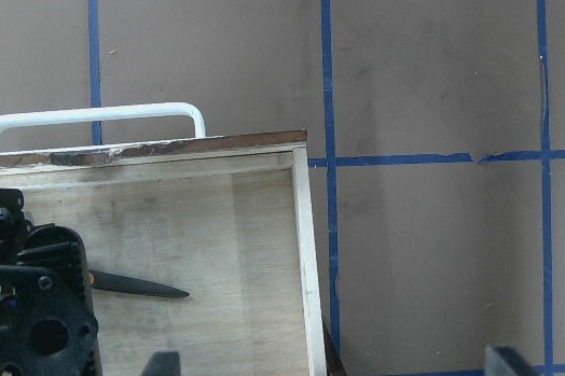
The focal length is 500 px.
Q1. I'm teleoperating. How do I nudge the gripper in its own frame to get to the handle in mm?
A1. Left 229 mm, up 76 mm, forward 219 mm.

